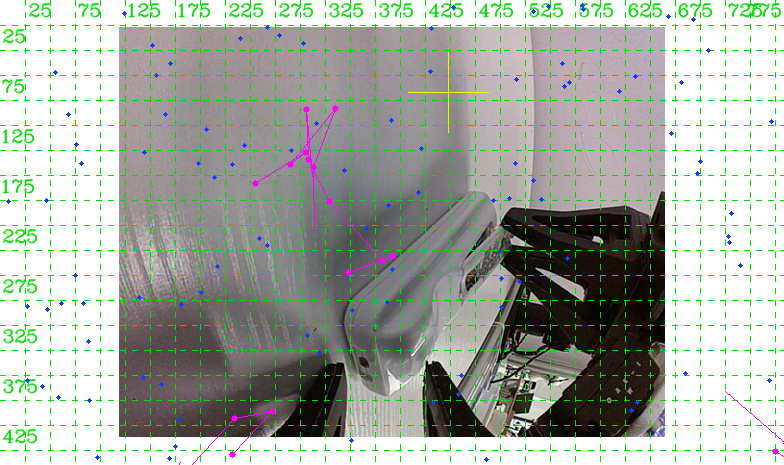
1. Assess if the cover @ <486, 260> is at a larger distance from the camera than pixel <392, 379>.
yes
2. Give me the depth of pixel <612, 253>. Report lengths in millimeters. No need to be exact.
around 99 millimetres
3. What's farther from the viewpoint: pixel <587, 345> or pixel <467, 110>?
pixel <467, 110>
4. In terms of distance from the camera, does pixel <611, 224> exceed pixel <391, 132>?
yes
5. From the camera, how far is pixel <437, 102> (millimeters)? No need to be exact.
around 132 millimetres
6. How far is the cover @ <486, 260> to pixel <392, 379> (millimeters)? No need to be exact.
around 79 millimetres
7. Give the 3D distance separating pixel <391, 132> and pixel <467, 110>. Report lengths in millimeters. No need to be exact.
around 92 millimetres
